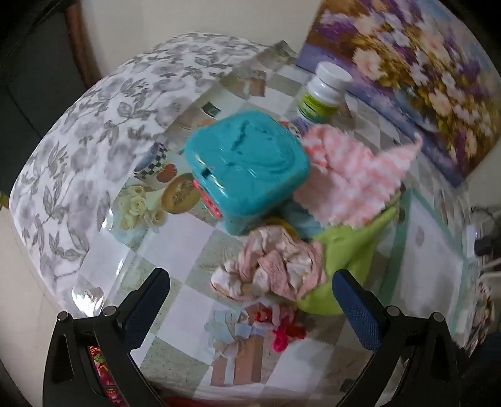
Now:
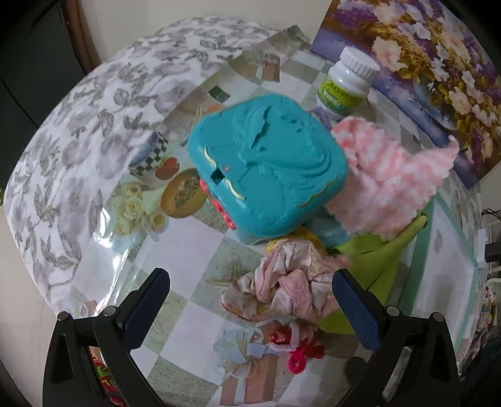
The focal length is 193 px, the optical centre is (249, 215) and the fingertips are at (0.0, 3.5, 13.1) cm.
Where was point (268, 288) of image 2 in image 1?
[249, 267]
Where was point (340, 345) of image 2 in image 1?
[322, 328]
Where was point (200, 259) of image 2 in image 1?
[194, 247]
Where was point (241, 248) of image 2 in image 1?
[229, 238]
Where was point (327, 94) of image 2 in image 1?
[305, 105]
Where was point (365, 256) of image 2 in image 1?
[338, 243]
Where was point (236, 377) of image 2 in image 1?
[225, 357]
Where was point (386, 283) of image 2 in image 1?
[361, 270]
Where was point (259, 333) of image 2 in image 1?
[245, 314]
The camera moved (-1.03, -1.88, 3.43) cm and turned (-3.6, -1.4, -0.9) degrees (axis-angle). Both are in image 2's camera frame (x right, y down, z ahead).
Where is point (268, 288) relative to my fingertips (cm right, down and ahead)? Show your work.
In image 1: (249, 267)
Lens distortion: small
Without the rotation = (249, 267) rotated by (3.6, 1.4, 0.9) degrees = (253, 254)
Disparity in y = 254 - 288 = -34 px
Pixels from centre = 254 - 215 = 39 px
Depth = (focal length × move down - pixels from centre × move ahead) / disparity = (193 × (-1.88) - 39 × 3.43) / (-34) = (-362.84 - 133.77) / (-34) = -496.61 / (-34) = 14.6 cm
Right of the camera ≈ 1.5 cm
Down from the camera ≈ 5.9 cm
Offset = (right, down, depth) - fingertips = (1.5, 5.9, 14.6) - (0.0, 3.5, 13.1) = (1.5, 2.4, 1.5) cm
If I closed now, would that point be between the fingertips? no
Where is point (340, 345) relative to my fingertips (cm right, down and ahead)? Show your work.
In image 1: (322, 328)
Lens distortion: too large to triangulate
Depth ≈ 15.5 cm
Right of the camera ≈ 9.7 cm
Down from the camera ≈ 14.0 cm
Offset = (right, down, depth) - fingertips = (9.7, 14.0, 15.5) - (0.0, 3.5, 13.1) = (9.7, 10.5, 2.4) cm
If I closed now, would that point be between the fingertips? no
